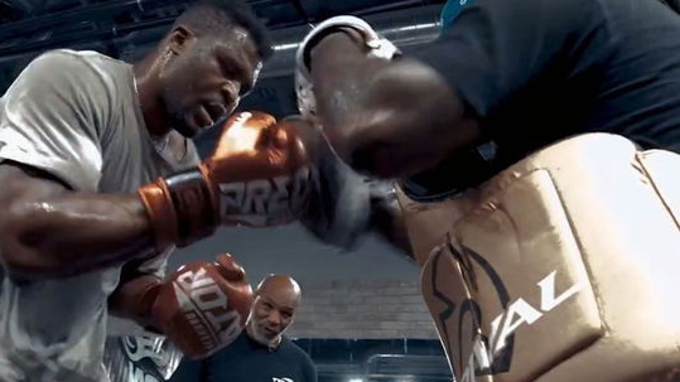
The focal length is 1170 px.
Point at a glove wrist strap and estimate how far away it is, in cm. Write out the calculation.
Position in the image: (181, 208)
Endpoints: (175, 245), (184, 170)
Span in the image = √((184 - 175)² + (245 - 170)²) = 76 px
Real span ≈ 12.4 cm
Distance = focal length · real span / span in the image = 1170 · 12.4 / 76 = 190.9 cm
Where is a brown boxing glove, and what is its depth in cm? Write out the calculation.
Position in the image: (234, 183)
Endpoints: (152, 225), (304, 149)
Span in the image = √((304 - 152)² + (225 - 149)²) = 170 px
Real span ≈ 28.2 cm
Distance = focal length · real span / span in the image = 1170 · 28.2 / 170 = 194.1 cm
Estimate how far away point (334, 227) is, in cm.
193.3
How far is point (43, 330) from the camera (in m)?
2.157
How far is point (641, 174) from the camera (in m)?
1.454
